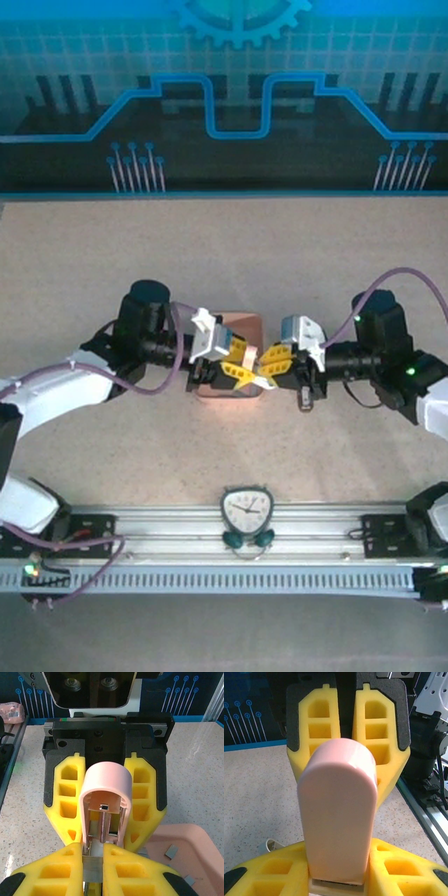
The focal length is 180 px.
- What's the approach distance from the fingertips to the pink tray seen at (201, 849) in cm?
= 15.3
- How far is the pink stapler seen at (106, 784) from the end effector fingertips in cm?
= 4.2
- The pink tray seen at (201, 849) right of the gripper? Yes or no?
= Yes
